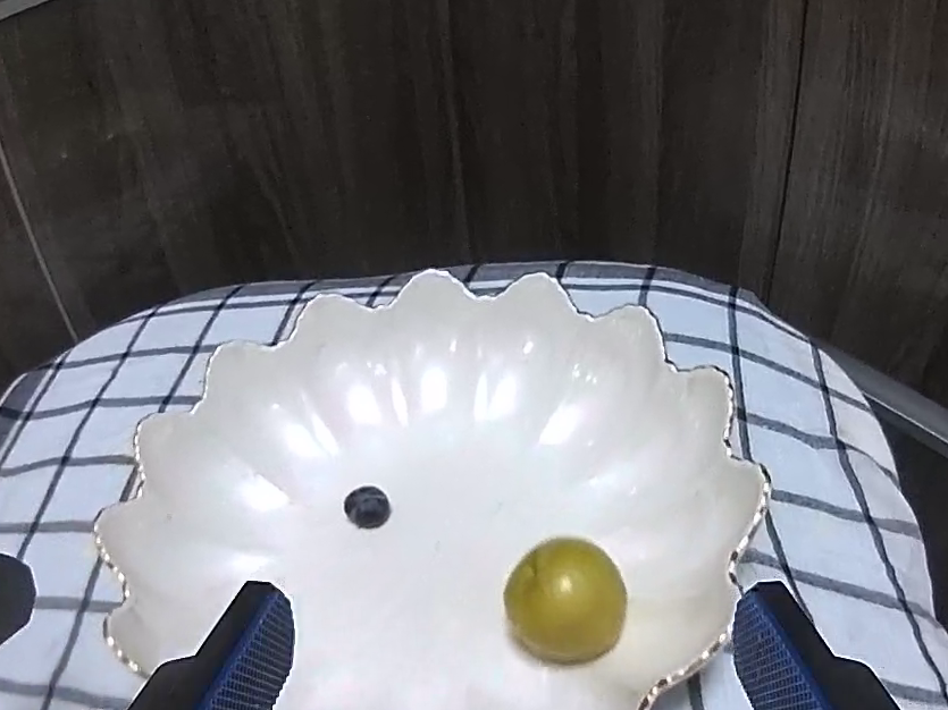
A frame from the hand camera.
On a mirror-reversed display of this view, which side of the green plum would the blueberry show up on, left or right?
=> right
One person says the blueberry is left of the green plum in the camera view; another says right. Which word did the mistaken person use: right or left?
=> right
